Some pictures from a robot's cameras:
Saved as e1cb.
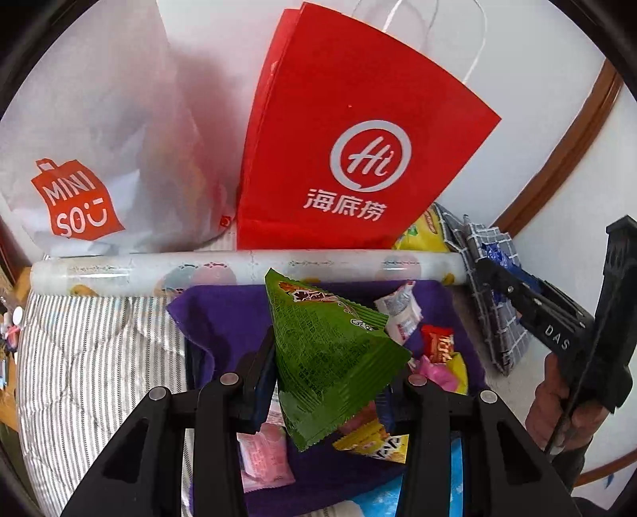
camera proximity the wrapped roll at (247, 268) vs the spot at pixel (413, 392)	The spot at pixel (413, 392)
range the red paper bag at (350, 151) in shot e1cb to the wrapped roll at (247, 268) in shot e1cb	149 millimetres
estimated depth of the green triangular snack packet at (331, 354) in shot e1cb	74 millimetres
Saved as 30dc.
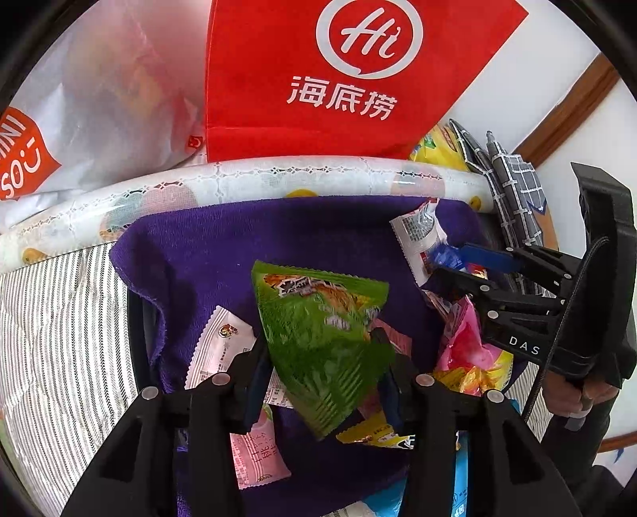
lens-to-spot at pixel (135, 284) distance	114 millimetres
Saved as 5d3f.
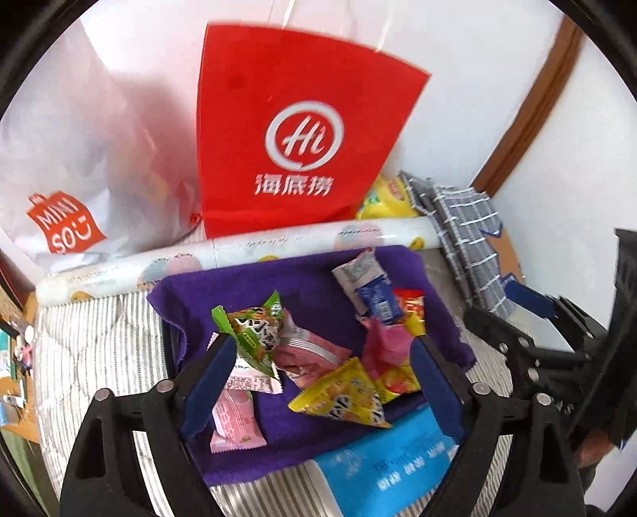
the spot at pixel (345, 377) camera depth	179 millimetres
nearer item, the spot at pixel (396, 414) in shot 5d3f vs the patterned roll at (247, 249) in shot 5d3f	The spot at pixel (396, 414) in shot 5d3f
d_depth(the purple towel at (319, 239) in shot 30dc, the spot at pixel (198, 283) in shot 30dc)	40 millimetres
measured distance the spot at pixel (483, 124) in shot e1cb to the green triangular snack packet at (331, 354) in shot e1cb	272 millimetres
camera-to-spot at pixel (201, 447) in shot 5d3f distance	151 millimetres
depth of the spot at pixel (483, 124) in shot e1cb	185 millimetres
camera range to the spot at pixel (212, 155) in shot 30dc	190 millimetres
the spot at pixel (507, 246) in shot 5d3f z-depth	465 millimetres
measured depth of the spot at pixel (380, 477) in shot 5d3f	146 millimetres
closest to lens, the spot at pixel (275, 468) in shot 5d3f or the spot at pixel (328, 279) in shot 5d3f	The spot at pixel (275, 468) in shot 5d3f
